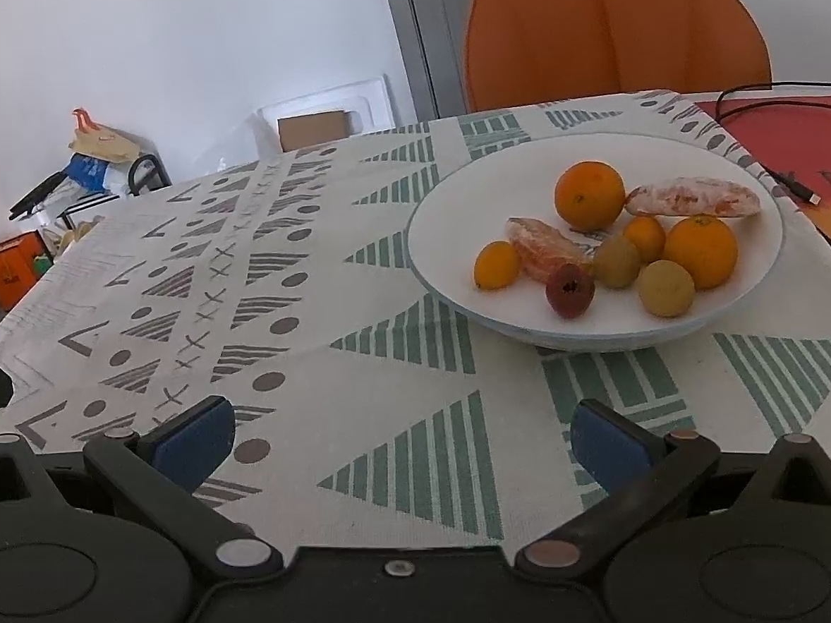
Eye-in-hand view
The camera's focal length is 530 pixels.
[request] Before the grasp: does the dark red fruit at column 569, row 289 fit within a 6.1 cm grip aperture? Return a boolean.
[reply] True
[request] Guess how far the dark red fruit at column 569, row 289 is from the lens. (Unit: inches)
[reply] 9.5 in
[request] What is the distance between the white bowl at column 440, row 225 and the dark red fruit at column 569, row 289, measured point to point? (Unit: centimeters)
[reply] 9.0 cm
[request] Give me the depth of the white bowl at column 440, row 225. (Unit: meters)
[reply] 0.301 m
